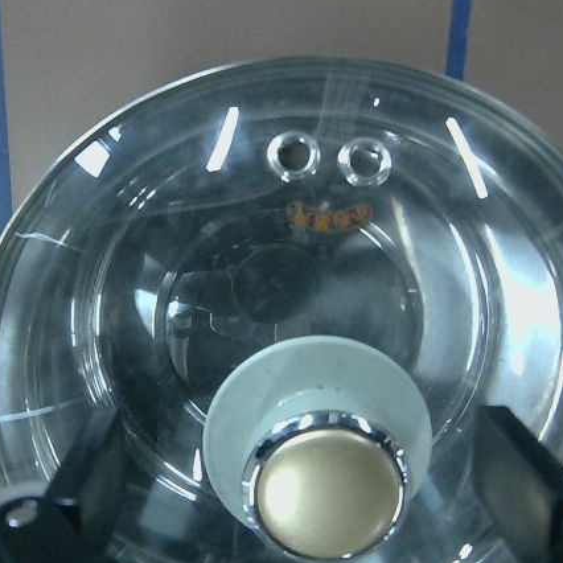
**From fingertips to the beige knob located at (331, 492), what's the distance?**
1.7 centimetres.

